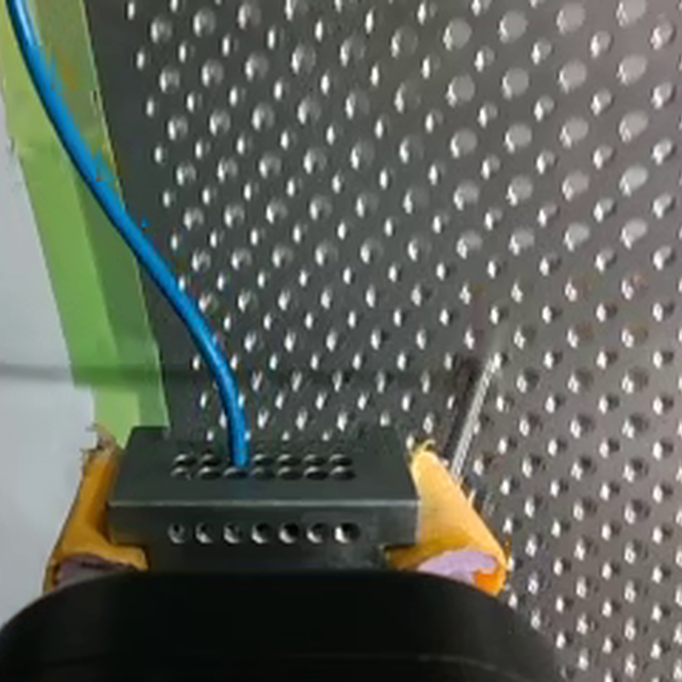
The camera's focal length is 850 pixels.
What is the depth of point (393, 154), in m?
0.342
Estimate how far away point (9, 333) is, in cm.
44.7
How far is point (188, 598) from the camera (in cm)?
8.2
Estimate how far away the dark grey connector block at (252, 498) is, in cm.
11.1
